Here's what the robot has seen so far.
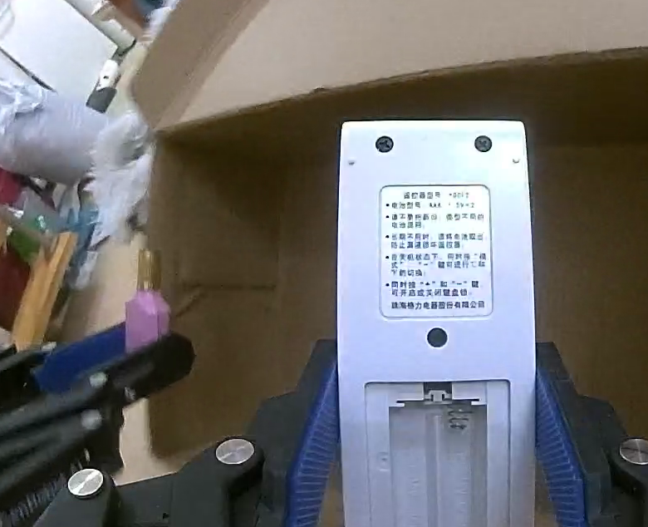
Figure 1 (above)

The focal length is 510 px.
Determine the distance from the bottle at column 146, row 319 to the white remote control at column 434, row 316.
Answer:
about 136 mm
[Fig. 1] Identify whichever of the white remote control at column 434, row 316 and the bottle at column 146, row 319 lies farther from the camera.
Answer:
the bottle
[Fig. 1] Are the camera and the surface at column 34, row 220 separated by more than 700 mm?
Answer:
yes
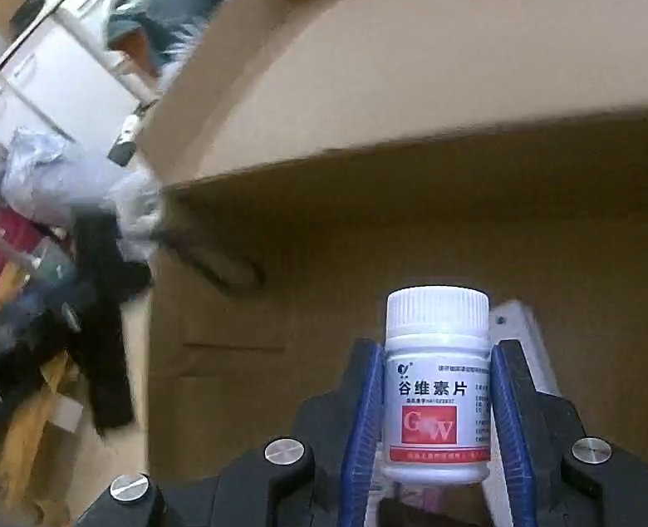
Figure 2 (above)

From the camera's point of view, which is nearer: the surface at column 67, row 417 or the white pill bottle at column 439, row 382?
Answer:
the white pill bottle at column 439, row 382
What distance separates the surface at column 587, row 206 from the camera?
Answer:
about 215 mm
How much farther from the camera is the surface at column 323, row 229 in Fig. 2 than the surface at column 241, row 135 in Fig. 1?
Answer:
68 mm
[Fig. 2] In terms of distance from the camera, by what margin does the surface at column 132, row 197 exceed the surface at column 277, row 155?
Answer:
about 279 mm
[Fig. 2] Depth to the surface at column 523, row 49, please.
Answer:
about 160 mm
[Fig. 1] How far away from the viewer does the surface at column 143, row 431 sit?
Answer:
about 415 mm
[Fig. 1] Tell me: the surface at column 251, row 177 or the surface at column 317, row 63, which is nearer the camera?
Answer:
the surface at column 317, row 63
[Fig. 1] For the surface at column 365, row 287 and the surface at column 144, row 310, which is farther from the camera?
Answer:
the surface at column 144, row 310
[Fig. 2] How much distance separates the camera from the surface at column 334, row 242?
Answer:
about 321 mm
